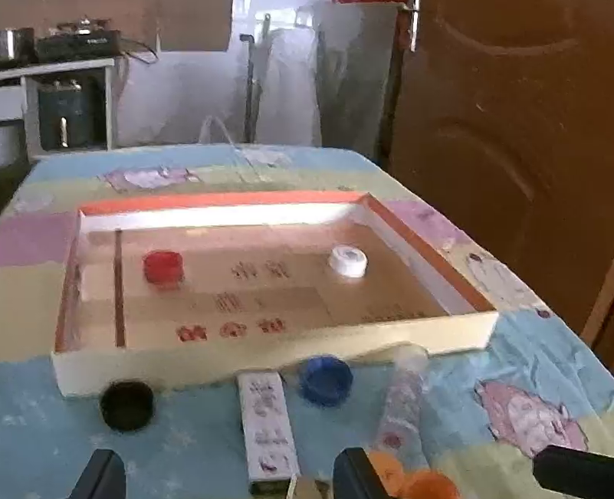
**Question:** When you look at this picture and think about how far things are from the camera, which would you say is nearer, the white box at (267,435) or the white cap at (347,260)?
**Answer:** The white box.

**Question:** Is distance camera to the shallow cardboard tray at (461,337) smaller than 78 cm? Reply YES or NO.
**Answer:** YES.

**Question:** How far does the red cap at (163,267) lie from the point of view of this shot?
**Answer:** 33.8 cm.

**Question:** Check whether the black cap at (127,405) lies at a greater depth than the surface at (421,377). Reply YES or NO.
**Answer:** NO.

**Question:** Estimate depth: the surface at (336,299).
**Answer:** 36.0 cm.

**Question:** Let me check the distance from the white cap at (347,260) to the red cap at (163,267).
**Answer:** 14.8 cm.

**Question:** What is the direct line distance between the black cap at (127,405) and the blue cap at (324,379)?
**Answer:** 11.5 cm.

